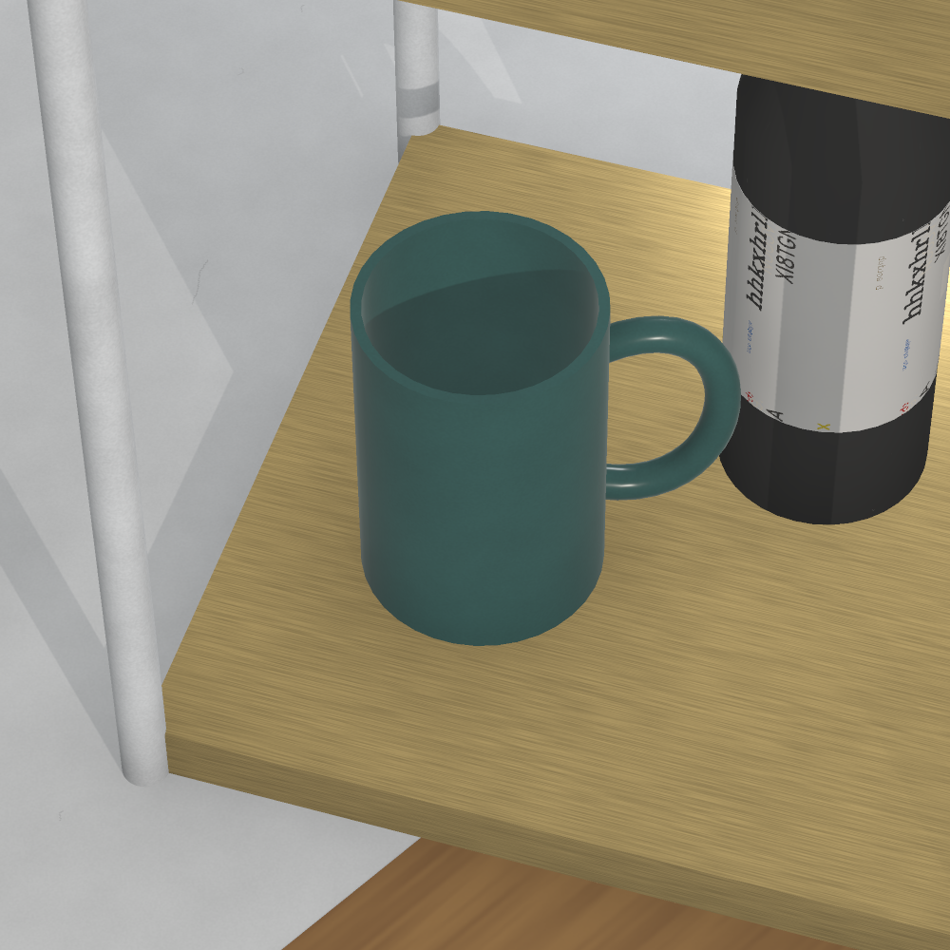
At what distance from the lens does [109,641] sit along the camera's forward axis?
1090mm

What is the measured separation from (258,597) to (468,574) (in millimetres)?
69

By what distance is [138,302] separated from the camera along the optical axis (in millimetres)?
1250

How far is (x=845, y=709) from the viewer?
1.128 m

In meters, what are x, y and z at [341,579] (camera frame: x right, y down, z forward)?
(-0.037, 0.029, 1.159)

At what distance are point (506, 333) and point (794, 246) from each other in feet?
0.309

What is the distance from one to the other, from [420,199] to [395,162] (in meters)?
0.038

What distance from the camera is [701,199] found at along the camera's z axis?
4.104ft

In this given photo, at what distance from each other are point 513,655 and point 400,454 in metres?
0.079

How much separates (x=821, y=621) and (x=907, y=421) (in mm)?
60

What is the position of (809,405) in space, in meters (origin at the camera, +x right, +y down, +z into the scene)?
(0.091, -0.019, 1.132)

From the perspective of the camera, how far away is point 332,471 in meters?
1.184

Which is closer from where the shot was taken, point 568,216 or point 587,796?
point 587,796

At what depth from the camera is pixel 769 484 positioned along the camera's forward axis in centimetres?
116.5

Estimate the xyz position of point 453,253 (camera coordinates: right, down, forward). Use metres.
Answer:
(-0.006, -0.059, 1.116)

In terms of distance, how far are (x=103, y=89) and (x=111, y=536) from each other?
0.291 meters

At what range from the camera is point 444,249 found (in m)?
1.114

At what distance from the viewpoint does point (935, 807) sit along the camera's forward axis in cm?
110.8

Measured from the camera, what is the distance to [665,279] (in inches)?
48.43

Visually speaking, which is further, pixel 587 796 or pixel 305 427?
pixel 305 427
